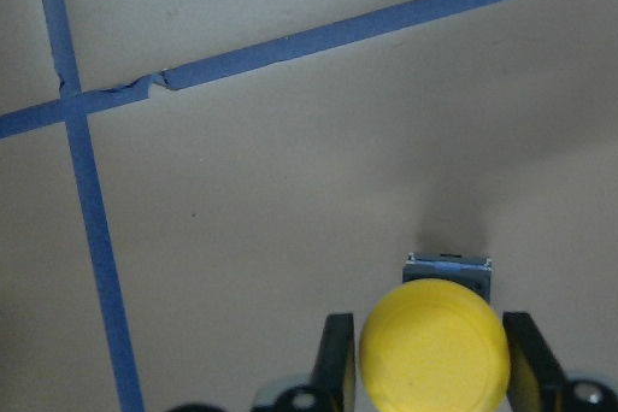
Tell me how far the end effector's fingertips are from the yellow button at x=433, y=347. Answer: approx 1.6cm
